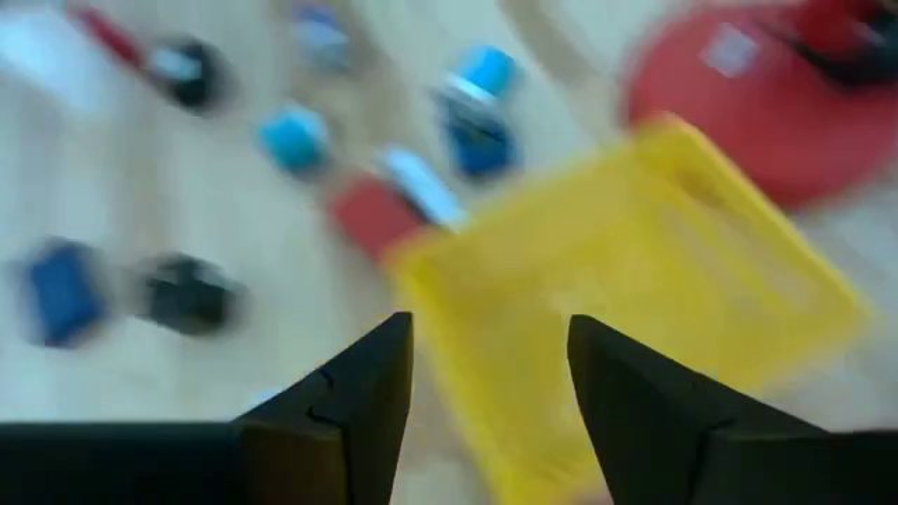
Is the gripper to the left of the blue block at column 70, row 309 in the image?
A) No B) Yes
A

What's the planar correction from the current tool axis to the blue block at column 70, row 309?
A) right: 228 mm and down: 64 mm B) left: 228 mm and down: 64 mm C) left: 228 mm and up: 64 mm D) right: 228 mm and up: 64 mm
B

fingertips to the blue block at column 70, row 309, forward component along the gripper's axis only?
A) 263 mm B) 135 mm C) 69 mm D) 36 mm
B

